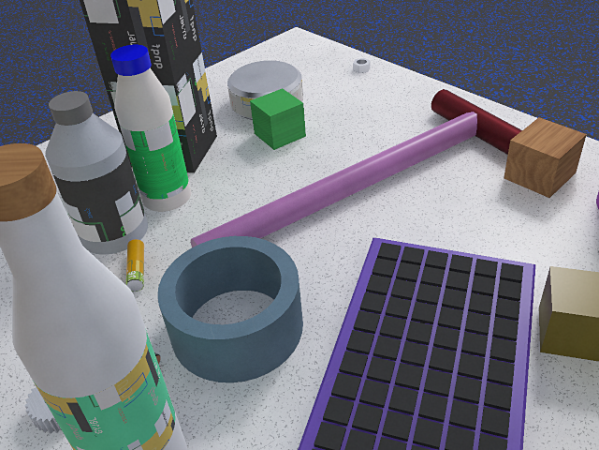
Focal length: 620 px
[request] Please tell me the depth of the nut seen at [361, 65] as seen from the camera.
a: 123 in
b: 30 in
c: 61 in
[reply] b
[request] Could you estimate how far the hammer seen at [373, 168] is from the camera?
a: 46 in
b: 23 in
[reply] b
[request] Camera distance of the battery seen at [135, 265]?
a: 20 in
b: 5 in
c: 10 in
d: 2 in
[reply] a
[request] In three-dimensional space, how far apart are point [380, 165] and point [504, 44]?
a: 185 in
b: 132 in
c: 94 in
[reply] c
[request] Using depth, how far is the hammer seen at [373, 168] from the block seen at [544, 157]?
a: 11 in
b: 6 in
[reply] b
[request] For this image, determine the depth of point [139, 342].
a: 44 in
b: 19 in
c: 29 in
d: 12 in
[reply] d
